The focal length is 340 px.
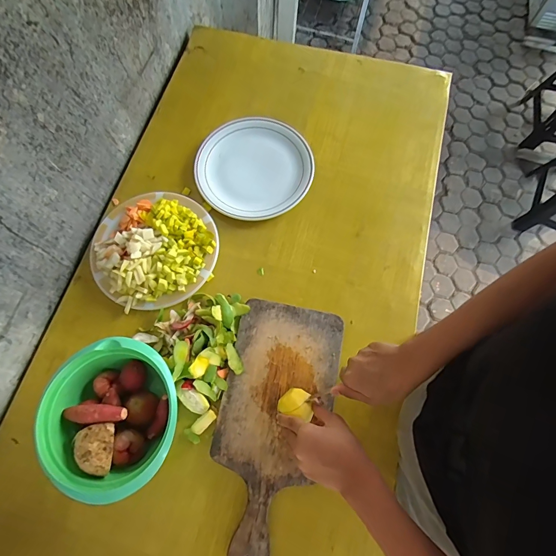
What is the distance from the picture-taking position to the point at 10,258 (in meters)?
0.484

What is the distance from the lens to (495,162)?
168.4 cm

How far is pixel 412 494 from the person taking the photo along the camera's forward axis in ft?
1.420

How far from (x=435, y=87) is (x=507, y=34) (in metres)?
1.877

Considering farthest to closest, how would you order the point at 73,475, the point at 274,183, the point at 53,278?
the point at 274,183
the point at 53,278
the point at 73,475

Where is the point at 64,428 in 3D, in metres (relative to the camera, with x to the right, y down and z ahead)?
(-0.310, 0.218, 0.497)

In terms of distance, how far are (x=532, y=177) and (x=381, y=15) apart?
4.279 feet

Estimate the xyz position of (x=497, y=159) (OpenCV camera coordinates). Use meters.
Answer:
(1.090, -0.590, 1.701)

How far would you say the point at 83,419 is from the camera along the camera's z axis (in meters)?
0.462

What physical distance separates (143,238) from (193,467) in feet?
1.219

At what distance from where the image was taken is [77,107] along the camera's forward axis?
0.541 meters

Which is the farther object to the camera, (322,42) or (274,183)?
(322,42)

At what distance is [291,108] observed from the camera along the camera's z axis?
74.3 centimetres

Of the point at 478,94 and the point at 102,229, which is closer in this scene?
the point at 102,229

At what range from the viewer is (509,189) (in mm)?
1637

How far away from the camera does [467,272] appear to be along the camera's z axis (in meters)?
1.470

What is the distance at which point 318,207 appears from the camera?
0.660m

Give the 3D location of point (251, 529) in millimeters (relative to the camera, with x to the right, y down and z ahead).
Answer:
(-36, 344, 469)

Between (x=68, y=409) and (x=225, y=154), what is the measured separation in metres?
0.507

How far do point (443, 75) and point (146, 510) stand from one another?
1005mm

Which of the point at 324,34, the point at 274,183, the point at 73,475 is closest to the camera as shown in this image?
the point at 73,475

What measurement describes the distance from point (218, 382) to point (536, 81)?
92.71 inches

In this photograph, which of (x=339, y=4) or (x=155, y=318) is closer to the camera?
(x=155, y=318)
